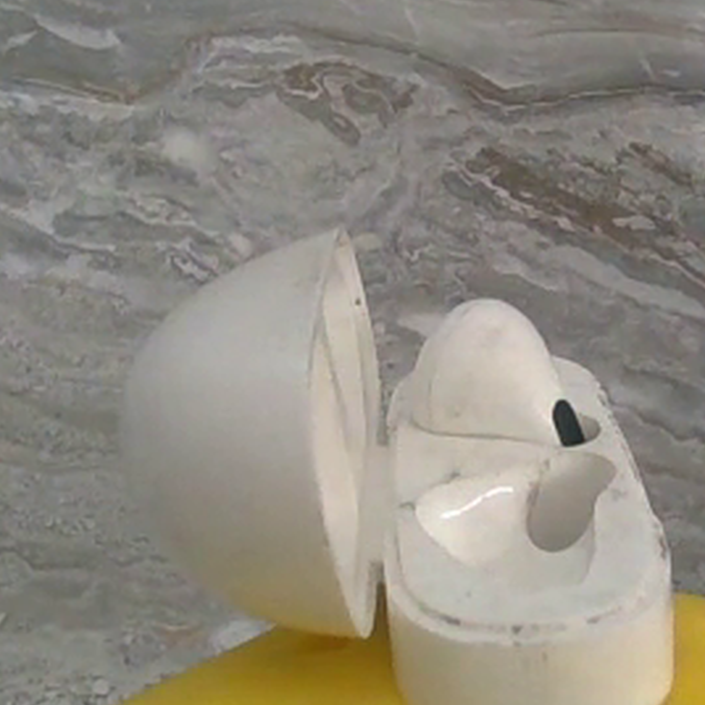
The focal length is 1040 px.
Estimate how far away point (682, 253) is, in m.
0.378
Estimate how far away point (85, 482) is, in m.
0.247
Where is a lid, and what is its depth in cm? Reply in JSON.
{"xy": [253, 385], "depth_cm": 6.7}
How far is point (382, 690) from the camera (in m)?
0.071
